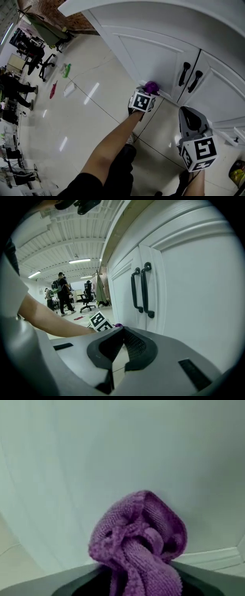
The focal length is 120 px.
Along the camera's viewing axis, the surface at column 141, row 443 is 19.4 centimeters out.
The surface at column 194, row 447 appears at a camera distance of 18.3 centimeters.
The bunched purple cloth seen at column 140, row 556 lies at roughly 7.4 centimeters from the camera.
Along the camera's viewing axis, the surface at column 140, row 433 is 18.8 centimeters out.
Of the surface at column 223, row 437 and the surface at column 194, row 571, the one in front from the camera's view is the surface at column 194, row 571.
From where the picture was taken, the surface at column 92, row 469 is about 22.3 centimeters away.
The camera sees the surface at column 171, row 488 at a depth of 22.0 centimeters.
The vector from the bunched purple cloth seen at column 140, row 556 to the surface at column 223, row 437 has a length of 24.9 centimeters.
